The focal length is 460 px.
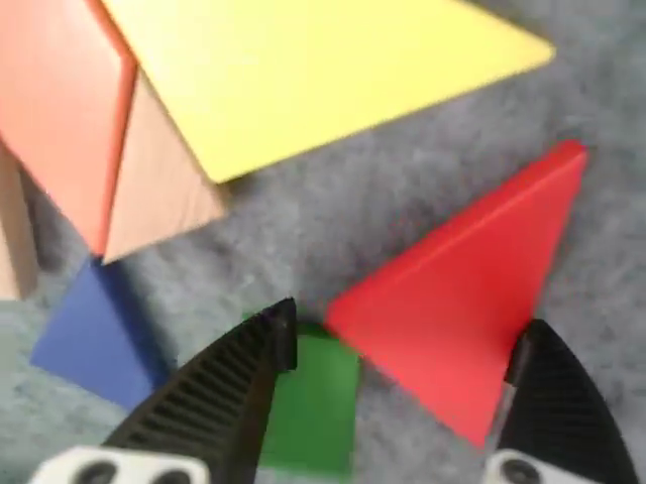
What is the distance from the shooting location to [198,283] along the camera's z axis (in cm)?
12.3

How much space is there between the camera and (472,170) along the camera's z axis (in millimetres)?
97

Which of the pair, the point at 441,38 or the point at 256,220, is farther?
the point at 256,220

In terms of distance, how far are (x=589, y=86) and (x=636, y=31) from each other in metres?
0.011

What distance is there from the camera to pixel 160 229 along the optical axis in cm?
10.5

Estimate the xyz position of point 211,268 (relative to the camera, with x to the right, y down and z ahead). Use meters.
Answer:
(-0.028, 0.008, 0.120)

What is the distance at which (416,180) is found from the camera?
0.328 ft

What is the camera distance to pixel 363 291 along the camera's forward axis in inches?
4.43

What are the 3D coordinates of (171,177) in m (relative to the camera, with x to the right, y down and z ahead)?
(-0.031, -0.013, 0.098)

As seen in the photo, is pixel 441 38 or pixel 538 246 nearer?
pixel 441 38

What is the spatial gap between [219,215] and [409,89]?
4.9 centimetres

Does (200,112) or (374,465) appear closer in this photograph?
(200,112)

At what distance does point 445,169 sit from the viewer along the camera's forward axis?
98mm

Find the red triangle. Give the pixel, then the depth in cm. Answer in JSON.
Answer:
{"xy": [464, 292], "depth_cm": 10.8}

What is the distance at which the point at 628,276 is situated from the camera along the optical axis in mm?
109

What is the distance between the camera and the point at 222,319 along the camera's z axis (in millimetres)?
130

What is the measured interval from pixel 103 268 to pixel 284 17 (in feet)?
0.258

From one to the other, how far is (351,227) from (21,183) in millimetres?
80
